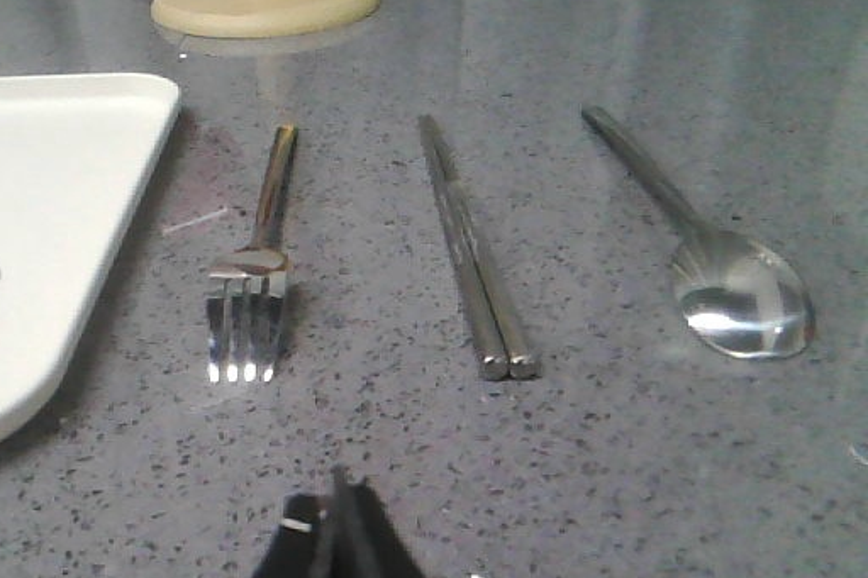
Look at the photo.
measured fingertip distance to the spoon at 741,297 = 17.7 cm
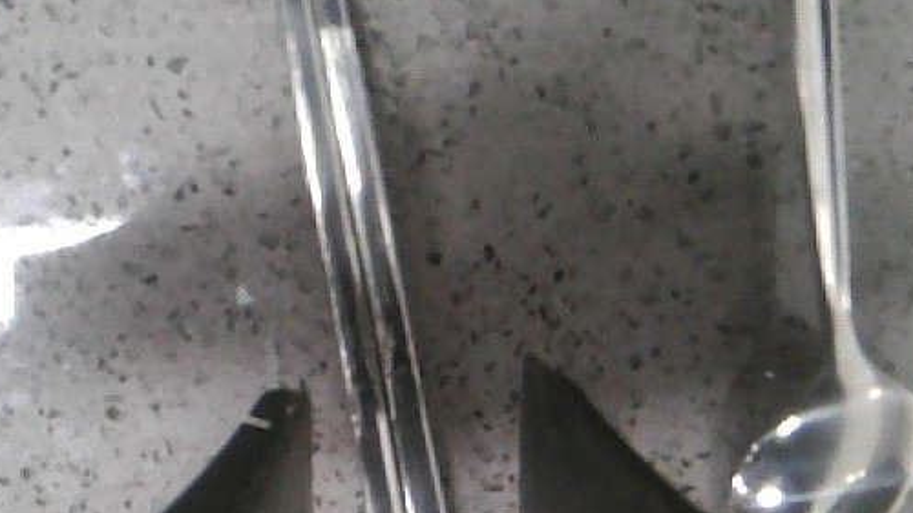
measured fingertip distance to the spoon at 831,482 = 8.2 cm
